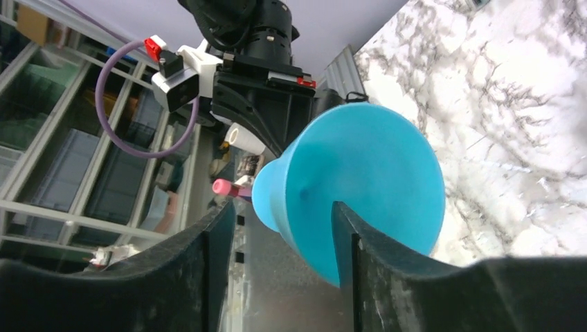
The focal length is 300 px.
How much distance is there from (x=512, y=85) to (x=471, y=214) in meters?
0.19

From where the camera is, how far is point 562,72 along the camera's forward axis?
0.36m

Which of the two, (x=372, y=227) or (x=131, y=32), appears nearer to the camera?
(x=372, y=227)

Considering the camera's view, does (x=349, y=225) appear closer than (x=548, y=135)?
Yes

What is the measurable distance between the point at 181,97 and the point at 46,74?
8.089 ft

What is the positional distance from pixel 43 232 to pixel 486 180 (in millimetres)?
2310

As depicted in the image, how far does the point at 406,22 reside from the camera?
62.4cm

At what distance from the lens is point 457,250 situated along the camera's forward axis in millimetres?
396

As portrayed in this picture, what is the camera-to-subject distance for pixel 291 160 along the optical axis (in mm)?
143

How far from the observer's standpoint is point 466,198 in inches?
16.04

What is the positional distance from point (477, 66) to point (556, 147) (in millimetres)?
176

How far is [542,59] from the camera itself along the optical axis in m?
0.39

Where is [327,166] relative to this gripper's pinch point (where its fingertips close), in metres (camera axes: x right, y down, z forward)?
(0.023, -0.020, 0.013)

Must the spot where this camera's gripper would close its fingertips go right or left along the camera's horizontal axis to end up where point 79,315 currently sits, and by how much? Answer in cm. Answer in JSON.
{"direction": "left", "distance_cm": 3.5}

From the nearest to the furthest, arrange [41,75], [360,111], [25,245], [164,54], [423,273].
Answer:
[423,273], [360,111], [164,54], [25,245], [41,75]

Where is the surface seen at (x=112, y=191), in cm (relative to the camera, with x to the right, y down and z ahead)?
(-117.5, 15.1, 191.8)

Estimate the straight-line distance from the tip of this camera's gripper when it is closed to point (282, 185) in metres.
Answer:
0.01

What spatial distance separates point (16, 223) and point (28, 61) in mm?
1116

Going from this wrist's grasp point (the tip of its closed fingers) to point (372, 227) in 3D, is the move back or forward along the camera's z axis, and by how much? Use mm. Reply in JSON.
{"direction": "back", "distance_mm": 44}

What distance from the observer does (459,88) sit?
475 mm

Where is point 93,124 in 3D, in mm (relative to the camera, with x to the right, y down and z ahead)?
(-1454, -309, 2141)

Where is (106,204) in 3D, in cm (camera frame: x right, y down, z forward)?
(-117.7, 22.9, 185.7)

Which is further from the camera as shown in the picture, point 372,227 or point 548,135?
point 548,135

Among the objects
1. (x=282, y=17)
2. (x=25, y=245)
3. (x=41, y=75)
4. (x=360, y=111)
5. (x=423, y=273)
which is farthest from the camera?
(x=41, y=75)

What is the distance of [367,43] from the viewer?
71.0 centimetres

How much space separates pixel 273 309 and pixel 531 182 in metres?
0.54

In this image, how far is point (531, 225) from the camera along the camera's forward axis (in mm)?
340
